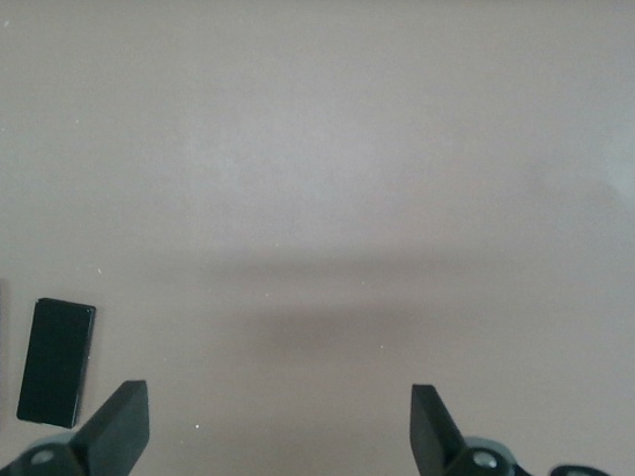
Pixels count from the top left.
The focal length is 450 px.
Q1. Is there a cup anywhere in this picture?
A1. No, there isn't a cup in view.

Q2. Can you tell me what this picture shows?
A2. It shows a plain, pale greyish surface with a few tiny light specks, a flat dark rectangular object on the left, and two dark gripper fingers reaching in from the bottom edge.

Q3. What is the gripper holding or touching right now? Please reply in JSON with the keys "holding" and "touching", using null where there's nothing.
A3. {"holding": null, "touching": null}

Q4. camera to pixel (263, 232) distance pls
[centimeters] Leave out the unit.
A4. 55.5

